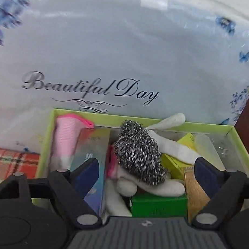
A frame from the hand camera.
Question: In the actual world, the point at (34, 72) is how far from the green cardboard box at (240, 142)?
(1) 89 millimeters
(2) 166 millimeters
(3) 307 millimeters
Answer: 3

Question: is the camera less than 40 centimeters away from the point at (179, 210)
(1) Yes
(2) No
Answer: 1

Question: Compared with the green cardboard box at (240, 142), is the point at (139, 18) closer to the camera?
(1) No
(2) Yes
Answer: 2

